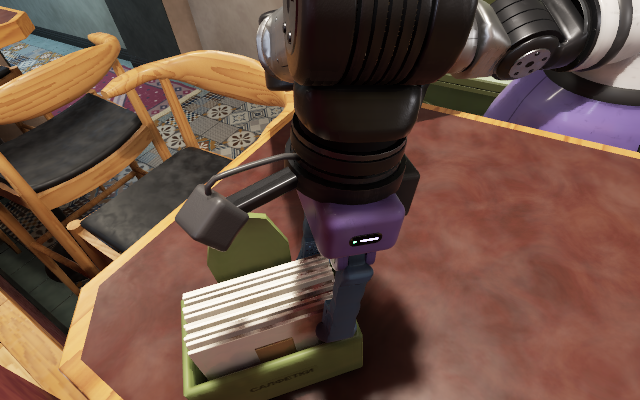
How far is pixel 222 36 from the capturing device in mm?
3001

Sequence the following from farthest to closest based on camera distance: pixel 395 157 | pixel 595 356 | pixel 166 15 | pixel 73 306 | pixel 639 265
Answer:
1. pixel 166 15
2. pixel 73 306
3. pixel 639 265
4. pixel 595 356
5. pixel 395 157

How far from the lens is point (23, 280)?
1.861 m

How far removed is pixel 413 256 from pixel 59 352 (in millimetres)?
517

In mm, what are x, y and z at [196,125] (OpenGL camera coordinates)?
(-908, 548, -2741)

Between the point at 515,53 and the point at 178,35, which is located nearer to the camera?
the point at 515,53

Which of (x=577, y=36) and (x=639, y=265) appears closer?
(x=639, y=265)

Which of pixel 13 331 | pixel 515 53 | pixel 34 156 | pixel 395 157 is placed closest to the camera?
pixel 395 157

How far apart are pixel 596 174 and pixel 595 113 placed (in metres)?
0.198

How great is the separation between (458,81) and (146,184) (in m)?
1.522

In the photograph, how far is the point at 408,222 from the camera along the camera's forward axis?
0.446m

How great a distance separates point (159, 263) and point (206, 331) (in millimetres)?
198

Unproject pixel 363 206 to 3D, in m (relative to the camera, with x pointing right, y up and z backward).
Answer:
(0.023, -0.003, -0.195)

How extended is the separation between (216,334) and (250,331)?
0.024 metres

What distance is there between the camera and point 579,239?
1.337ft

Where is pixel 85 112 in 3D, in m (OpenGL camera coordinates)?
(-0.863, 0.322, -1.373)

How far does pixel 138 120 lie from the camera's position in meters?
1.295

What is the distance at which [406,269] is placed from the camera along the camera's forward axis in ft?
1.312

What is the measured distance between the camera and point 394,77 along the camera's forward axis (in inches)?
6.36

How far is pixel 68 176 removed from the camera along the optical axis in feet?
3.736

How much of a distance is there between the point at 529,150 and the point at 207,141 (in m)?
2.349

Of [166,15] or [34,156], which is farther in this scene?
[166,15]

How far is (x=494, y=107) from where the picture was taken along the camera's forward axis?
2.576 ft
